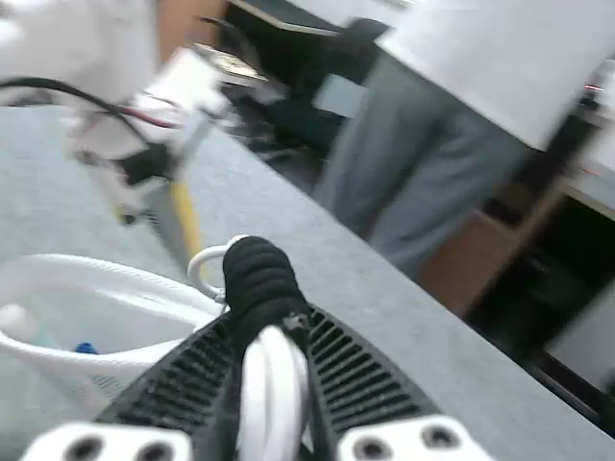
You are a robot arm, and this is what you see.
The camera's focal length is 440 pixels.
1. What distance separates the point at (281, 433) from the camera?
94 mm
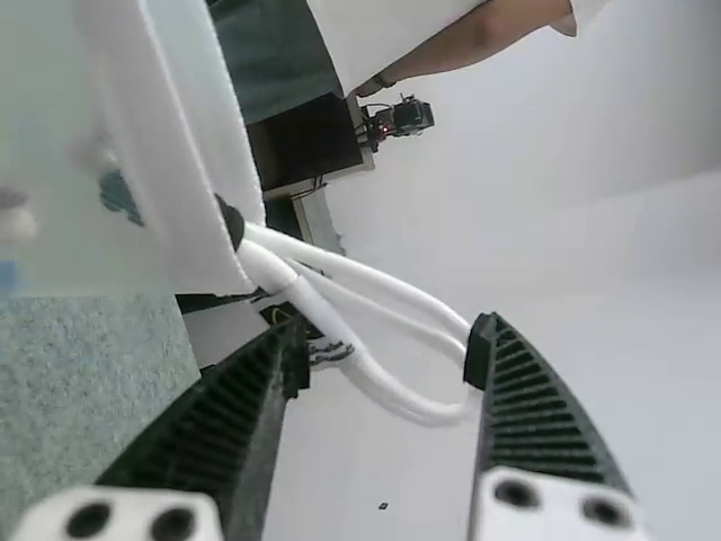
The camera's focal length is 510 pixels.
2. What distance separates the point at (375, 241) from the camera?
1869 mm
